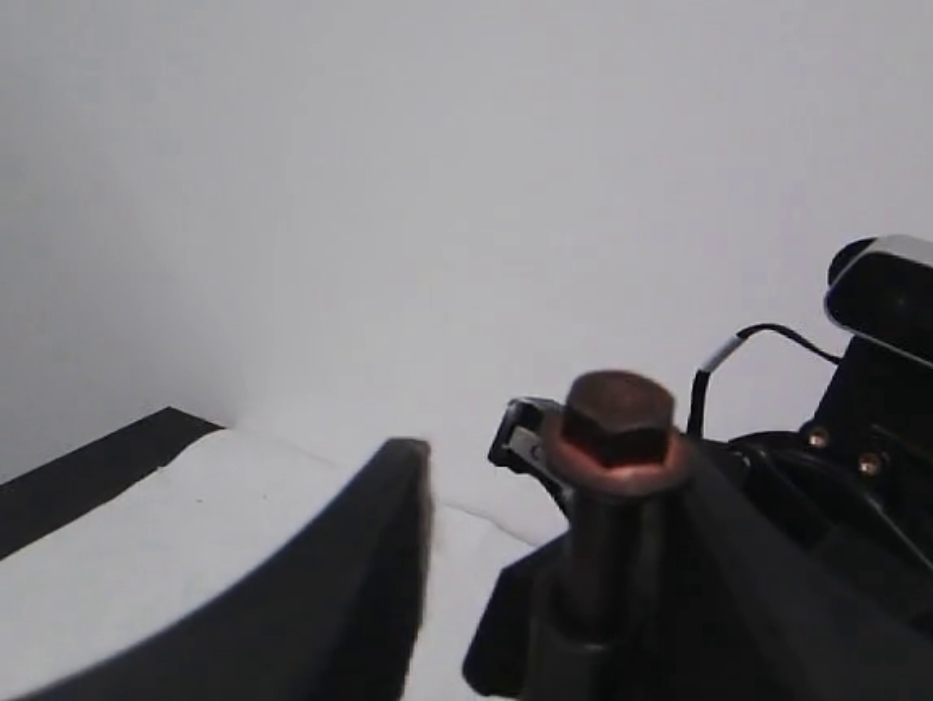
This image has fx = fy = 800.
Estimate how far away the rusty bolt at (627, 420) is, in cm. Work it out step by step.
Real size ~ 1.2 cm
Opposite edges: (565, 412), (671, 427)
Size in the image = sqrt((671 - 565)**2 + (427 - 412)**2) = 107 px
Distance from the camera = focal length * real size / size in the image = 800 * 1.2 / 107 = 9.0 cm
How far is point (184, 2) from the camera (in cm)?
64.8
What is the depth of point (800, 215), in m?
0.550
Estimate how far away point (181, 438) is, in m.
0.732
